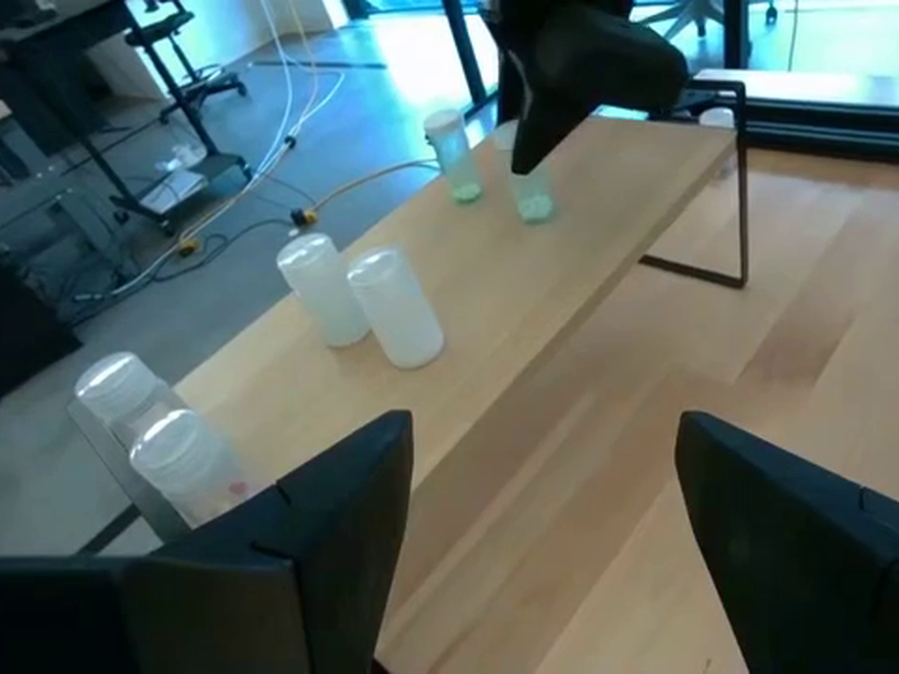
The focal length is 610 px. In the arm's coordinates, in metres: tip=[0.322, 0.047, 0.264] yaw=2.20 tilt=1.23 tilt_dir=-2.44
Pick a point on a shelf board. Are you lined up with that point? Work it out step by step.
Shelf board: at (512, 272)
Where the gripper would land if lowered vertically: below the image
Error right in the image ≈ -0.022 m
Error up in the image ≈ 0.237 m
Image right, in the arm's axes = (cos(yaw), sin(yaw)) = (cos(2.20), sin(2.20)) = (-0.589, 0.808)
Image up, in the arm's axes = (-sin(yaw), cos(yaw)) = (-0.808, -0.589)
Move = error right * image right + error up * image up = -0.022 * (-0.589, 0.808) + 0.237 * (-0.808, -0.589) = (-0.179, -0.157) m
New position = tip + move = (0.322, 0.047) + (-0.179, -0.157) = (0.143, -0.110) m
Distance to move = sqrt((-0.179)^2 + (-0.157)^2) = 0.238 m
Lined up (within 0.02 m)? 0.238 >= 0.02, so no
